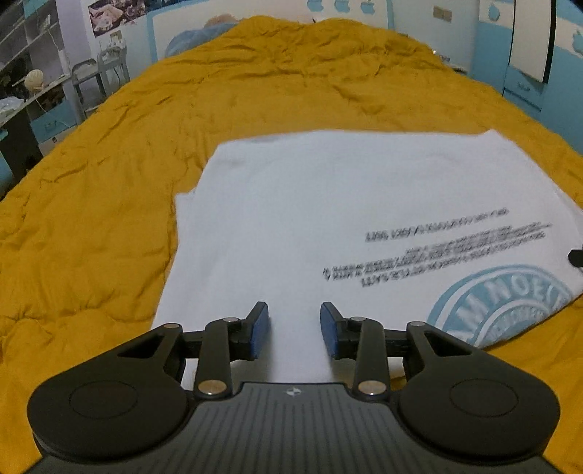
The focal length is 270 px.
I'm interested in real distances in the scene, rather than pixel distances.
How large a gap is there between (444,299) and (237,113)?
47.9cm

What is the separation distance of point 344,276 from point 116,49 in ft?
5.992

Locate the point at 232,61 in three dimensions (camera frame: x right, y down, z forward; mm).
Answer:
(-234, -719, 882)

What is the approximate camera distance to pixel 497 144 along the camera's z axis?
12.22 inches

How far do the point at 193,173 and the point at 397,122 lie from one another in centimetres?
33.8

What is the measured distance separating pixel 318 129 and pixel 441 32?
192.9 cm

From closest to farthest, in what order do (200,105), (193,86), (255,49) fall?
(200,105), (193,86), (255,49)

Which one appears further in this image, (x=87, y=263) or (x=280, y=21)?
(x=280, y=21)

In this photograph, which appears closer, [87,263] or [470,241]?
[470,241]

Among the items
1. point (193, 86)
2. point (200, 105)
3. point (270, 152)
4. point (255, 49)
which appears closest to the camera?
point (270, 152)

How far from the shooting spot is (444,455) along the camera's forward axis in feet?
0.124

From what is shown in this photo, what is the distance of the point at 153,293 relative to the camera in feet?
0.667

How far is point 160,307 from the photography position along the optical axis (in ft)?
0.595

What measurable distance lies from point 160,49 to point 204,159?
5.103ft

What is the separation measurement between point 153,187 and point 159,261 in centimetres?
13.4

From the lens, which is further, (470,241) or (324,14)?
(324,14)

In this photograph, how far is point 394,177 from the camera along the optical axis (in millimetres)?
270

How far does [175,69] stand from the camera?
2.541 ft

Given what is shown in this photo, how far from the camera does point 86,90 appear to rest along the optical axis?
1075 mm

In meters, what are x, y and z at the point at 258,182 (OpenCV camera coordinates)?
(-0.036, -0.065, 0.281)

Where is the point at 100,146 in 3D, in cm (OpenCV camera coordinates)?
(-41.6, -21.1, 45.8)

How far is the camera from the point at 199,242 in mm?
229

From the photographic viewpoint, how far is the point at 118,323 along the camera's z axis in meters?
0.181
